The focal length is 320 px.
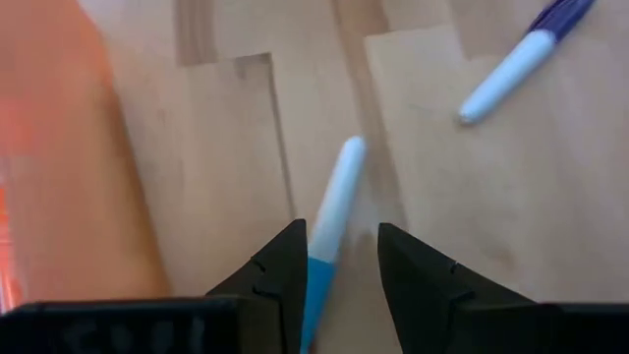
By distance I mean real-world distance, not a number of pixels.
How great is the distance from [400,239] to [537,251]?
74mm

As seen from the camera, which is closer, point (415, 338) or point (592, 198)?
point (415, 338)

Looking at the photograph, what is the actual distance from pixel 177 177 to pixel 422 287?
4.28 inches

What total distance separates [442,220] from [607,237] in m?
0.065

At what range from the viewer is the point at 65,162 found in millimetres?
115

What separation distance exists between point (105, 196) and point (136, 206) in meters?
0.011

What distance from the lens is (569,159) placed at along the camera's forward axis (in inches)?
5.24

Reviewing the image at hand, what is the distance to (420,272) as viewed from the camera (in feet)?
0.237

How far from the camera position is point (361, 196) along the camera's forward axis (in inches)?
5.21

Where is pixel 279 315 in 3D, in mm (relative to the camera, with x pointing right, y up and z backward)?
(-7, -26, -60)

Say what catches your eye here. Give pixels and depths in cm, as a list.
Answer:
- blue-capped marker [333,210]: 12.2 cm
- purple-capped marker [516,59]: 13.5 cm

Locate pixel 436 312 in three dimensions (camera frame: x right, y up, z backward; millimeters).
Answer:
(25, -27, -66)

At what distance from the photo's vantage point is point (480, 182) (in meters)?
0.132

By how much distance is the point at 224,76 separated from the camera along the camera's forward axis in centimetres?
14.7

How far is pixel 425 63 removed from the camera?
0.145 meters

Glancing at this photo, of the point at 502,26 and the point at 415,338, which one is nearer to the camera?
the point at 415,338

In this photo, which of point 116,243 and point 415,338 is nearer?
point 415,338

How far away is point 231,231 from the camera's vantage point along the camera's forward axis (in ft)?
0.427
